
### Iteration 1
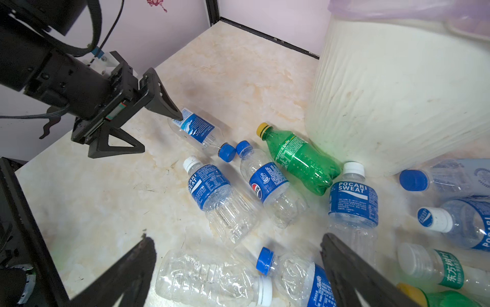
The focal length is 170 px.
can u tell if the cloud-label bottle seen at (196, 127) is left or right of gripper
left

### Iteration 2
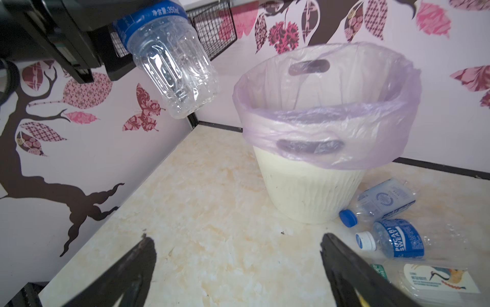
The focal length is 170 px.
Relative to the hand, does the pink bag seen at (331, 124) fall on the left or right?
right

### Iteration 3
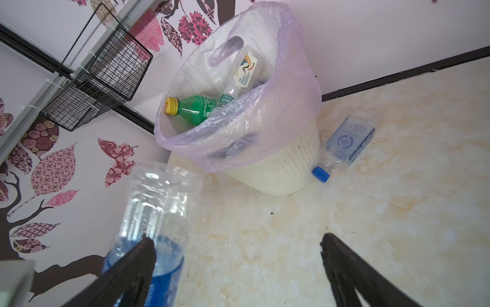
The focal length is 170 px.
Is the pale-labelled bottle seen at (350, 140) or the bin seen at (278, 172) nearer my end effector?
the bin
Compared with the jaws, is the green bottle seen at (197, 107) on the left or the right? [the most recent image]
left
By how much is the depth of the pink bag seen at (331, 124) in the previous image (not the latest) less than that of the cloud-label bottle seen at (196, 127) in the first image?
5.7 inches
